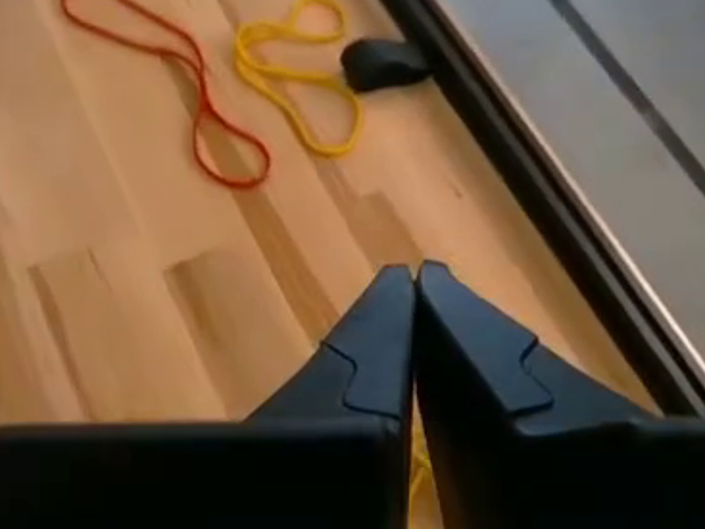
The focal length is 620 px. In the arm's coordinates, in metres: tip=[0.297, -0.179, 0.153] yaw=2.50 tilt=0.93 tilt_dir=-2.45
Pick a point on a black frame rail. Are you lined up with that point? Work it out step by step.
Black frame rail: at (686, 393)
Going straight down, the gripper lands at: (258, 433)
Error right in the image ≈ 0.204 m
Error up in the image ≈ 0.025 m
Image right, in the arm's axes = (cos(yaw), sin(yaw)) = (cos(2.50), sin(2.50)) = (-0.801, 0.598)
Image up, in the arm's axes = (-sin(yaw), cos(yaw)) = (-0.598, -0.801)
Move = error right × image right + error up × image up = 0.204 × (-0.801, 0.598) + 0.025 × (-0.598, -0.801) = (-0.178, 0.102) m
Goal = tip + move = (0.297, -0.179) + (-0.178, 0.102) = (0.119, -0.077) m
Length of the move = √((-0.178)² + 0.102²) = 0.205 m
Lined up (within 0.02 m)? 0.205 ≥ 0.02, so no
